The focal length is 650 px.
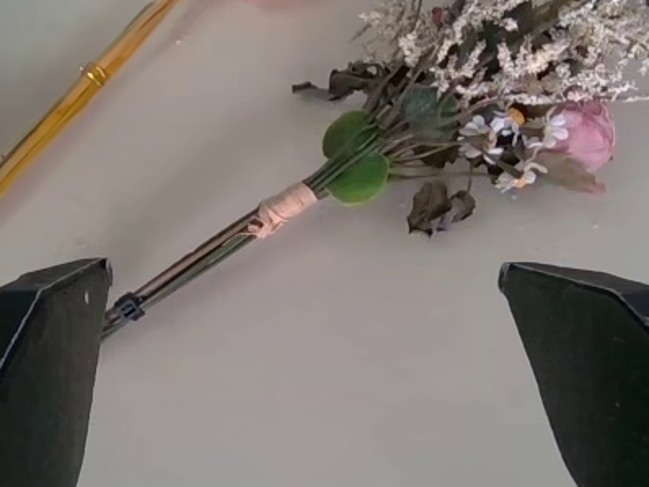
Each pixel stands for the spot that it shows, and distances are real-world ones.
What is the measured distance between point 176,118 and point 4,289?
24.7 centimetres

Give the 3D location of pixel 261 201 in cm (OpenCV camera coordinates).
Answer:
(-2.7, -1.8, 27.0)

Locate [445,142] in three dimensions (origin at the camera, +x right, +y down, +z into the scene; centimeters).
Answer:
(4.9, -4.2, 26.8)

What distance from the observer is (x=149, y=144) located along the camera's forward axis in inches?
11.90

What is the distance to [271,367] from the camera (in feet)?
0.866

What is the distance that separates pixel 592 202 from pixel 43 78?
27.5 centimetres

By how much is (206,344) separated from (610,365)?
0.667 feet

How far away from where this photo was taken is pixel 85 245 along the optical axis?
279mm

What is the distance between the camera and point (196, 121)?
0.309 meters

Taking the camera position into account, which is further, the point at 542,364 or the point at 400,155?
the point at 400,155

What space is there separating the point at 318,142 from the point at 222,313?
0.096 m

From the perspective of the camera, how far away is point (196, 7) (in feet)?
1.115

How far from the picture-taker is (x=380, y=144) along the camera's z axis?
10.42 inches

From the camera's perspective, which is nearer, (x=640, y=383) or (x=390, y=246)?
(x=640, y=383)

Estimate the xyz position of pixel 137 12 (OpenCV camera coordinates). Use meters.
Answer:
(-0.101, -0.126, 0.336)

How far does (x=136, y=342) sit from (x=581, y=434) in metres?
0.207

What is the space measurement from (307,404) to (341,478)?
1.18 inches

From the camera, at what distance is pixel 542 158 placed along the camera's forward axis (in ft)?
0.943

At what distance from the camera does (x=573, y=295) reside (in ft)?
0.292

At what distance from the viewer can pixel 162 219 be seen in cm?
28.6
